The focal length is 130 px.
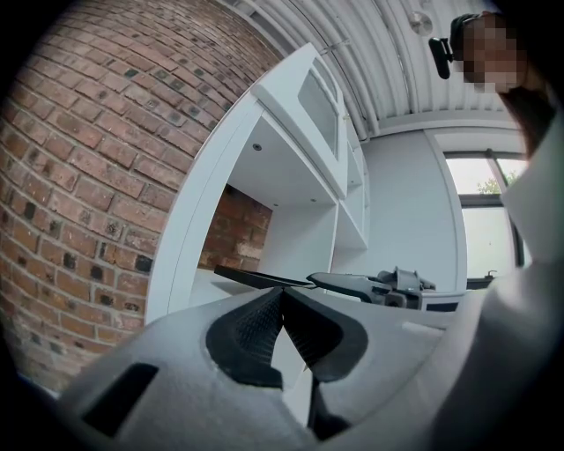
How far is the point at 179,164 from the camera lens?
0.30 m

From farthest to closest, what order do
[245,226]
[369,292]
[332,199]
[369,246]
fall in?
[369,246] → [245,226] → [332,199] → [369,292]

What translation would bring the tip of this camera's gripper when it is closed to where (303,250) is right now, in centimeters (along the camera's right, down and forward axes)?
(4.6, 1.6, 21.8)

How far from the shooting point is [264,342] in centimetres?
7.6

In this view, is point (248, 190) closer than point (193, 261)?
No

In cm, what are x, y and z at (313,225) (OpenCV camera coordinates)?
(8.0, 0.7, 33.5)

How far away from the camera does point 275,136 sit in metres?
0.17

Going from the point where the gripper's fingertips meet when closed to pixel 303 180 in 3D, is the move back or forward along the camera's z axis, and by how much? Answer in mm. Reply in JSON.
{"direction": "forward", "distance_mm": 141}

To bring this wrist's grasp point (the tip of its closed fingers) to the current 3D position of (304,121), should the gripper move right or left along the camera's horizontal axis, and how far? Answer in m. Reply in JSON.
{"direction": "right", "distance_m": 0.027}

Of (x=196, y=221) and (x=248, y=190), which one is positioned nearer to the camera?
(x=196, y=221)

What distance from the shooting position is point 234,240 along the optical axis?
437mm

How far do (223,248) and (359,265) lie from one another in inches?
33.65

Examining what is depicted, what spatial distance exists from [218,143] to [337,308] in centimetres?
15.4

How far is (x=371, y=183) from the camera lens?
3.907 feet

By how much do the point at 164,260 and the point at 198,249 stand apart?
2.6 cm

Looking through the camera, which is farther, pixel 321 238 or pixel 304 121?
pixel 321 238

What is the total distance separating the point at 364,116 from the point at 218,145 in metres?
1.98

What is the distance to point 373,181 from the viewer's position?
1.18 metres

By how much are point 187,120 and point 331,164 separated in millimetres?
441

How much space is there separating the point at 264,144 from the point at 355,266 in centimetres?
93.3

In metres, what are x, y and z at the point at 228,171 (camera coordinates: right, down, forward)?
(-0.047, -0.046, 0.108)

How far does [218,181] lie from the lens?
101 mm

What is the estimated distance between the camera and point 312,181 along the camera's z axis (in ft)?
0.81

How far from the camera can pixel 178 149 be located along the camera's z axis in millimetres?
292

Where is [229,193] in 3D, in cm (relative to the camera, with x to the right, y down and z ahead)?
(-17.5, -10.0, 42.0)

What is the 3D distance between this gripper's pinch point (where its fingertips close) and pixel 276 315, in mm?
29

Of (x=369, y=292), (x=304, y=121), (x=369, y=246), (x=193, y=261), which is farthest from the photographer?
(x=369, y=246)
